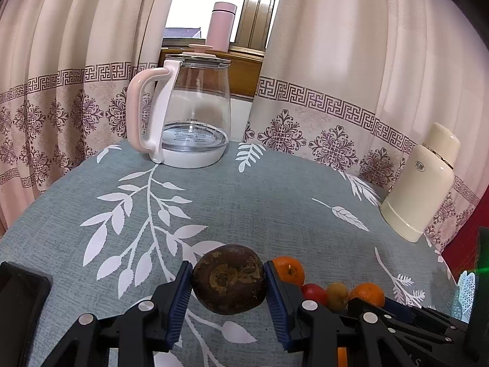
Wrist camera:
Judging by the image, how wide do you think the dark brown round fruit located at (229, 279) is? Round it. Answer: 4 centimeters
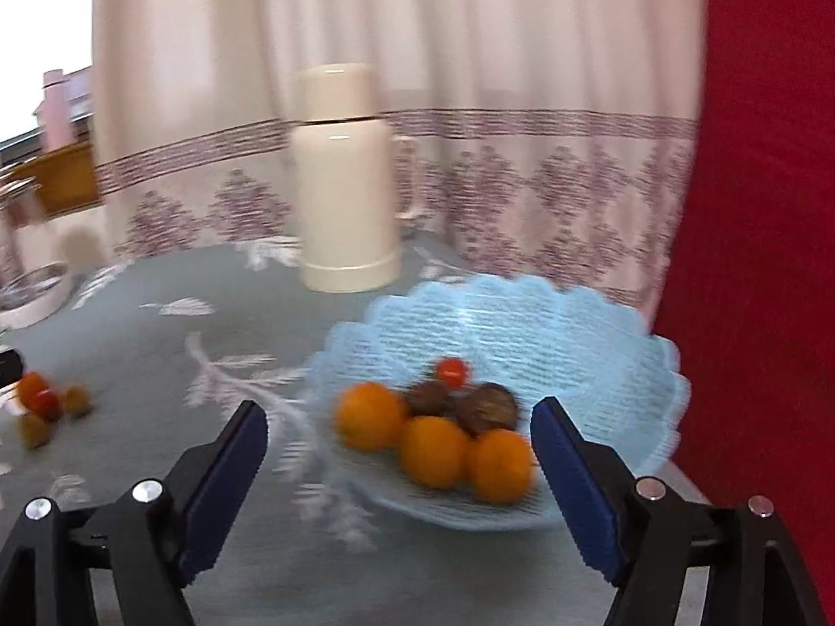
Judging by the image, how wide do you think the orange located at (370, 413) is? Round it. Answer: 4 centimeters
